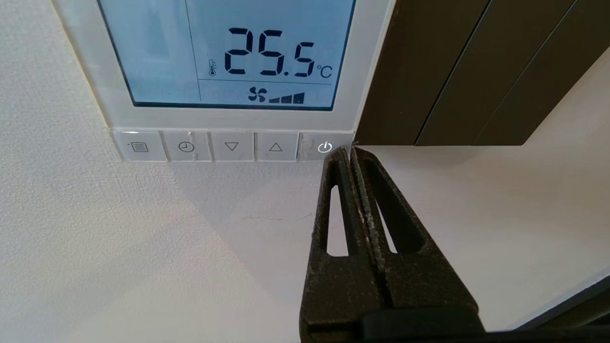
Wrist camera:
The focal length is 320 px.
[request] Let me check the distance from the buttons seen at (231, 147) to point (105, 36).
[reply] 4.7 cm
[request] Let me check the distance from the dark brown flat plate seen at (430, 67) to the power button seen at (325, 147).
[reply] 4.2 cm
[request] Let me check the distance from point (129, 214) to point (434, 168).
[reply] 15.4 cm
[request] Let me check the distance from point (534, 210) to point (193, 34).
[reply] 22.2 cm
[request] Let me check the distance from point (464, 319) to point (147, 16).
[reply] 9.8 cm
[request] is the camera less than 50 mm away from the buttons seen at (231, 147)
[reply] no
